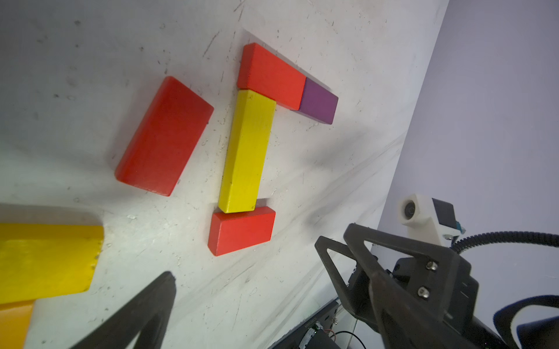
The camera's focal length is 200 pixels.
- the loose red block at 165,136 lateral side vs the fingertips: Left.
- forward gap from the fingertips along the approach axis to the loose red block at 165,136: 4.6 centimeters.
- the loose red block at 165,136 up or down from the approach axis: Up.
